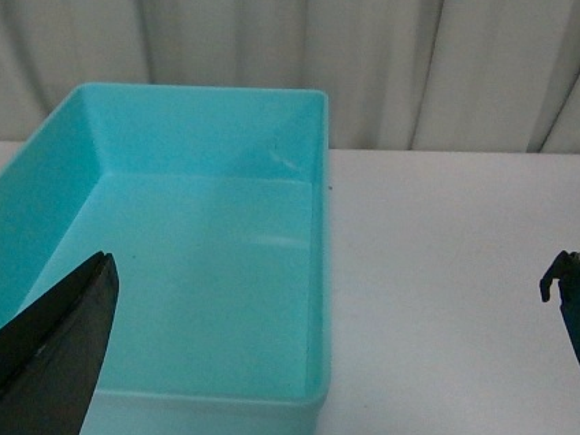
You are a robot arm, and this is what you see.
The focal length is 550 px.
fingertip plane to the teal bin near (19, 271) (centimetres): 23.0
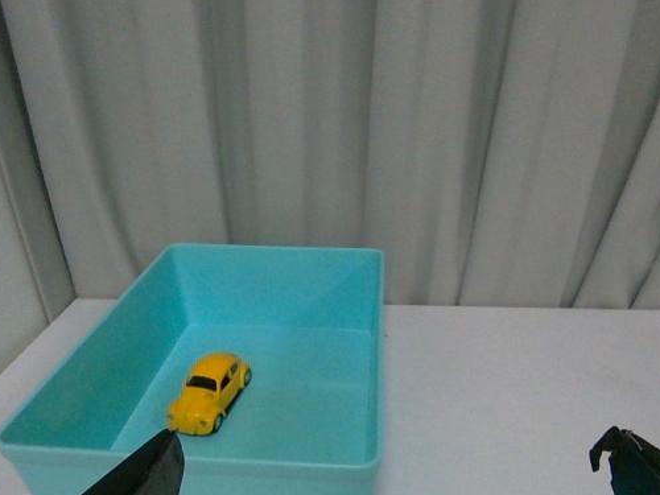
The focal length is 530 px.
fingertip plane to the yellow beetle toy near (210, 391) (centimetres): 27.4
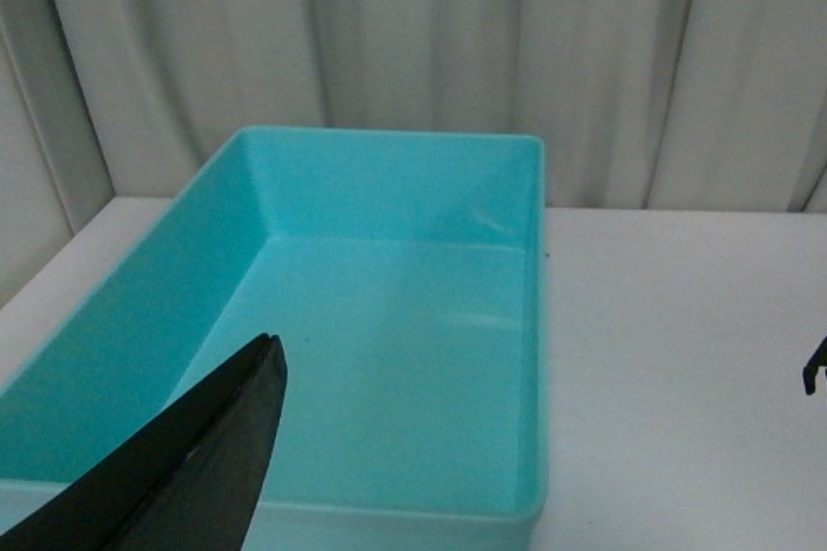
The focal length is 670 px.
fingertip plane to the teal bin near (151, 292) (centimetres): 23.8
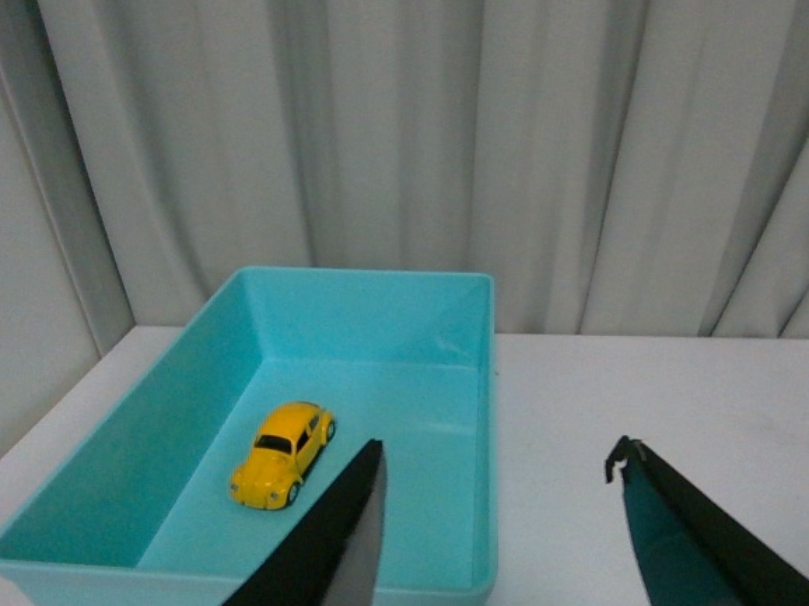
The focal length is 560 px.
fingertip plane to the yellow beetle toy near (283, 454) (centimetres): 22.3
